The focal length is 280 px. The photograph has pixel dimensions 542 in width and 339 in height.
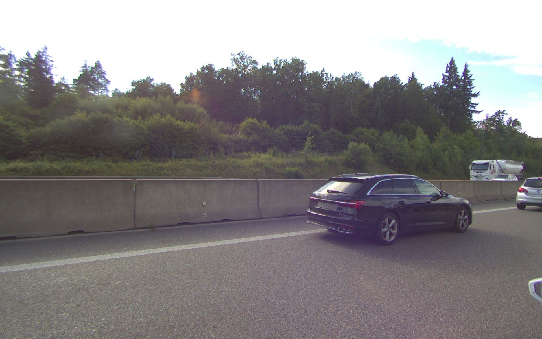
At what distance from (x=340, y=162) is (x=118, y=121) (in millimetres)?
30683

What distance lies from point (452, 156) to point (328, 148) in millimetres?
29235

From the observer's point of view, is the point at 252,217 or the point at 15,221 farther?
the point at 252,217

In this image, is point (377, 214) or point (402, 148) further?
point (402, 148)

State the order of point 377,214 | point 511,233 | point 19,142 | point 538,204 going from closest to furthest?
point 377,214, point 511,233, point 538,204, point 19,142

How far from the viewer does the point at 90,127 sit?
30.1 metres

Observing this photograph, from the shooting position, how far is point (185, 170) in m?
28.3

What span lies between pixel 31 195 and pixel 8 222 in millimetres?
623

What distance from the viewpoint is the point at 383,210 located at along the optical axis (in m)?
5.80

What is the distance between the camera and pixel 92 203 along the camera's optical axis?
649cm

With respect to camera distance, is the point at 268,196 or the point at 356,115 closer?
the point at 268,196

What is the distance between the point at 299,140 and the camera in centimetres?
4918

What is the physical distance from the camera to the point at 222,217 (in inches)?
320

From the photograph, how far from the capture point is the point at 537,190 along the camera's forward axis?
11885mm

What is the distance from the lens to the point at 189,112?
192ft

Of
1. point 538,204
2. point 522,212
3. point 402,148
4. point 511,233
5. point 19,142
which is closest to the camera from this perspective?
point 511,233

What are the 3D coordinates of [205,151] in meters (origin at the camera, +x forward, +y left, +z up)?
(39.14, 9.51, 2.76)

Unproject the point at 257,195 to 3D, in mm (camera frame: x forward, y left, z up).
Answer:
(8781, 478, -737)

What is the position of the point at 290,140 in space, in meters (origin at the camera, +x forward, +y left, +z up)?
(48.17, -3.05, 5.13)

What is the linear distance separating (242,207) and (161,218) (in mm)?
2338

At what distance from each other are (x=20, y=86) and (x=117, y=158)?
1541 inches

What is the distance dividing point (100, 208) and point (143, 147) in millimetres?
29828

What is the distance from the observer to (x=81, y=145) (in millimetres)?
30242
